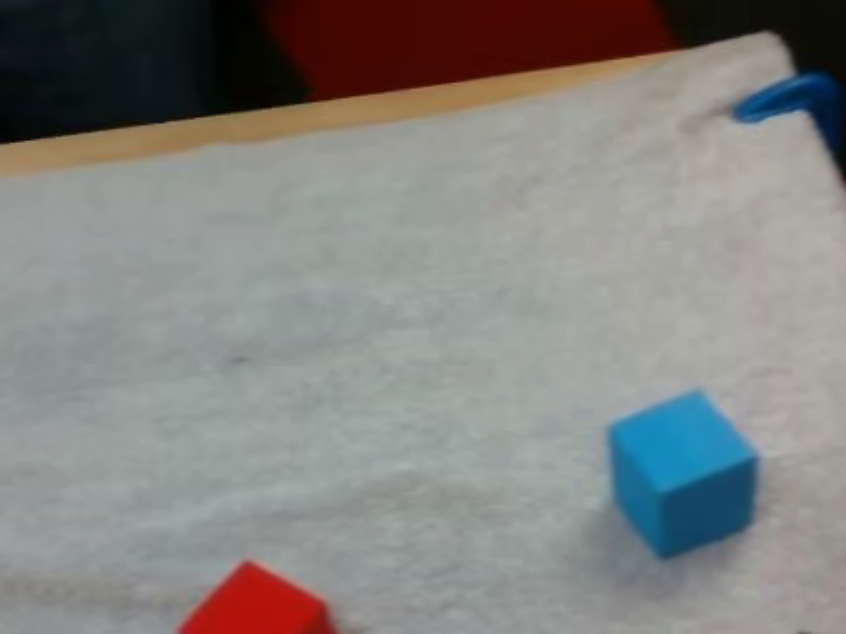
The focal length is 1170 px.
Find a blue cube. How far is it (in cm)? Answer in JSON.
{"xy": [685, 471], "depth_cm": 39.8}
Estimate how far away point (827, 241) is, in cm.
51.6
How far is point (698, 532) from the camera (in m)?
0.416
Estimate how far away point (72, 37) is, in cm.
74.1
